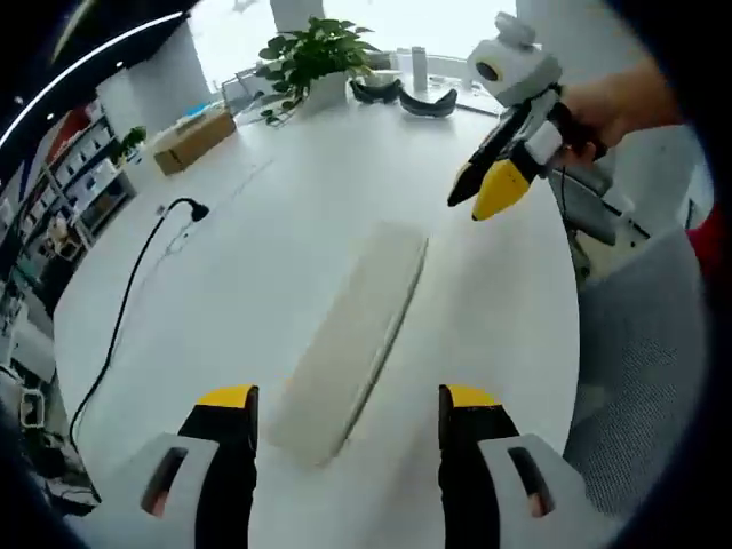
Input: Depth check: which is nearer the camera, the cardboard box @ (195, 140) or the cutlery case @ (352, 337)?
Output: the cutlery case
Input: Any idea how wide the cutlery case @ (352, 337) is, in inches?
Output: approx. 2.7 in
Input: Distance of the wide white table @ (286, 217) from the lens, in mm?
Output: approx. 328 mm
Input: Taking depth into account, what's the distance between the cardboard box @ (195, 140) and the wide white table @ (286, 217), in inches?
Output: approx. 24.7 in
